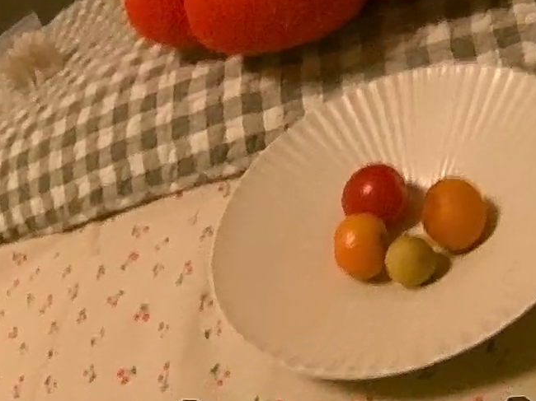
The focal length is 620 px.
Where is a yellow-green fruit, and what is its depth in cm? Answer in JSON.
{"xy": [411, 260], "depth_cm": 29.7}
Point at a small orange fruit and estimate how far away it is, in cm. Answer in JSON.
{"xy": [453, 204], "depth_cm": 29.8}
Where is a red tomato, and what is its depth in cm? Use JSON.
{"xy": [375, 189], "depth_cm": 33.0}
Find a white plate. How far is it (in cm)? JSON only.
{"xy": [503, 130], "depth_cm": 32.9}
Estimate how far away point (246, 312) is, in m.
0.305
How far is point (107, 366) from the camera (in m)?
0.375
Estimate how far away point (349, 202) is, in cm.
33.7
